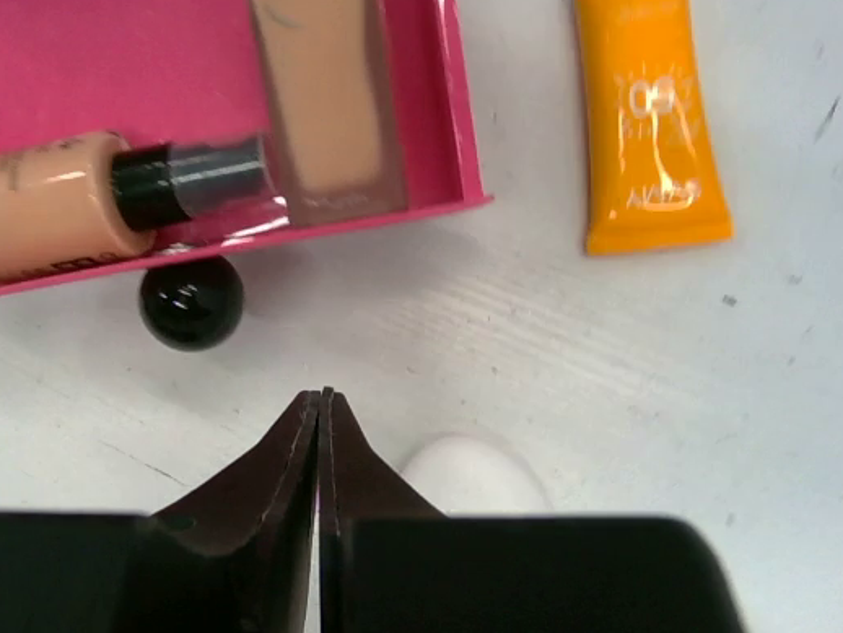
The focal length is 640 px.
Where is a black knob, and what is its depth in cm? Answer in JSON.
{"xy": [192, 300], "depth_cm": 17.7}
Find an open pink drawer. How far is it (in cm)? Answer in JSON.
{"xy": [72, 34], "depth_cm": 18.5}
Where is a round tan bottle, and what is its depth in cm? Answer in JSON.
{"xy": [30, 205], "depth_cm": 16.1}
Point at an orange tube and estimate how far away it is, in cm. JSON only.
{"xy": [648, 117], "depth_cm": 20.4}
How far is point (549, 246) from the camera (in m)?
0.22
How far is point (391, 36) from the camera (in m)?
0.16
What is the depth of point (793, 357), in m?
0.21
